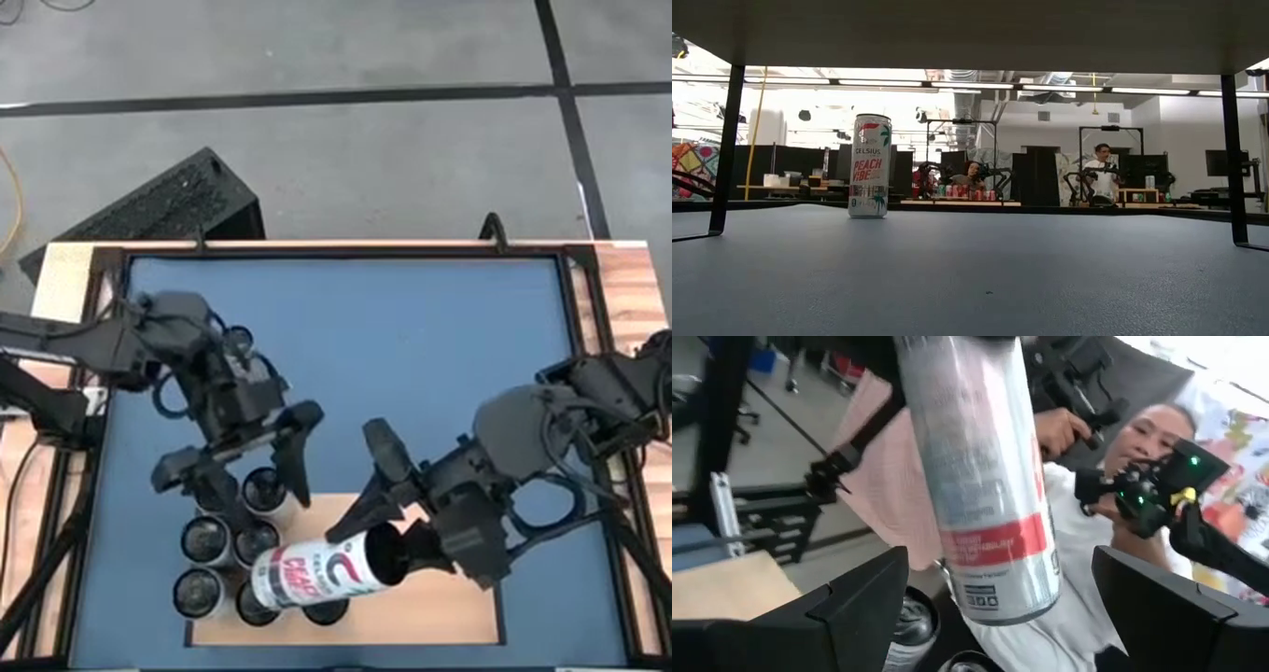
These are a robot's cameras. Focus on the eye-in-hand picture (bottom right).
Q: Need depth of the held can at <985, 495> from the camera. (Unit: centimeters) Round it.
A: Roughly 13 cm from the viewpoint.
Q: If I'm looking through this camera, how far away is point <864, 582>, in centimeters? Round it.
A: I'd estimate 8 cm.
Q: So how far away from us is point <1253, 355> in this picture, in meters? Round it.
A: That's 2.33 m.
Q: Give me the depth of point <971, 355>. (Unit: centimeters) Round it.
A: Somewhere near 12 cm.
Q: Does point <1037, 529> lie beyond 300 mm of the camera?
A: nope
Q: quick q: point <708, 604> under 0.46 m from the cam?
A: yep
